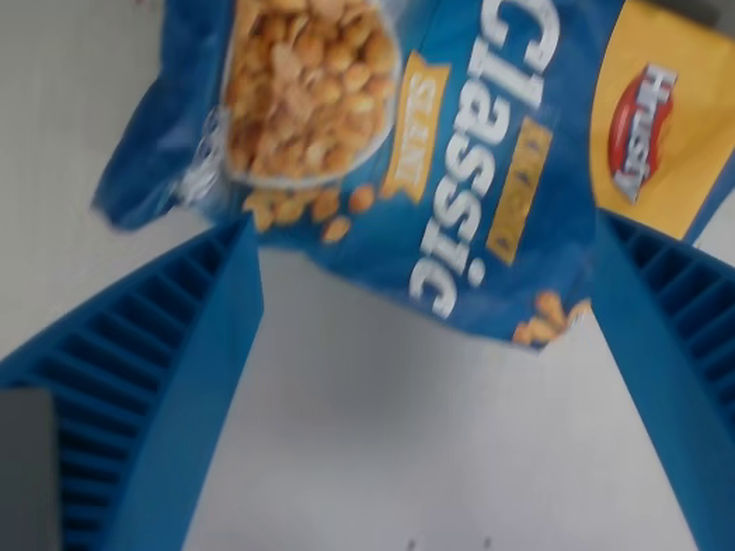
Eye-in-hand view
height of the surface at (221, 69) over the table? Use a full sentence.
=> Measured up from the table, the surface at (221, 69) is at 4.0 centimeters.
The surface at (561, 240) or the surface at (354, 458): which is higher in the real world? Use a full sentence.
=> The one that's higher is the surface at (561, 240).
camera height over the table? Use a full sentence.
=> The lens's height over the table is 31.5 centimeters.
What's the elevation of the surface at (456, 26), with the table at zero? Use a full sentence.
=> Relative to the table, the height of the surface at (456, 26) is 1.7 centimeters.
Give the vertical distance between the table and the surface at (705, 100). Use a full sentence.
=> Measured up from the table, the surface at (705, 100) is at 3.1 centimeters.
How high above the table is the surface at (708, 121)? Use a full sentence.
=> The surface at (708, 121) is 3.3 centimeters above the table.
